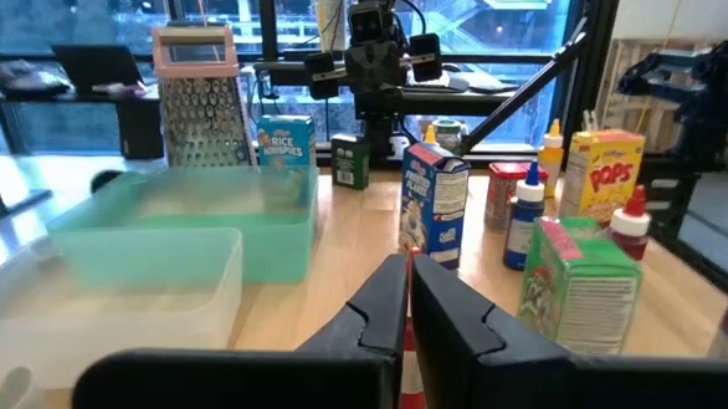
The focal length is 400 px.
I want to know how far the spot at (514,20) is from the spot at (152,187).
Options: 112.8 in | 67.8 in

112.8 in

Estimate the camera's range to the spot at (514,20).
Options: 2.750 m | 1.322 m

2.750 m

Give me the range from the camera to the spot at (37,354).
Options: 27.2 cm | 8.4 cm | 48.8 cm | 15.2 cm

27.2 cm

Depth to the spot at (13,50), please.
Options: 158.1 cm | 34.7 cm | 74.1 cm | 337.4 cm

337.4 cm

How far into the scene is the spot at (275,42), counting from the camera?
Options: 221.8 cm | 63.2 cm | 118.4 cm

118.4 cm

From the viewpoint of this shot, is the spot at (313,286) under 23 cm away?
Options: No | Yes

No

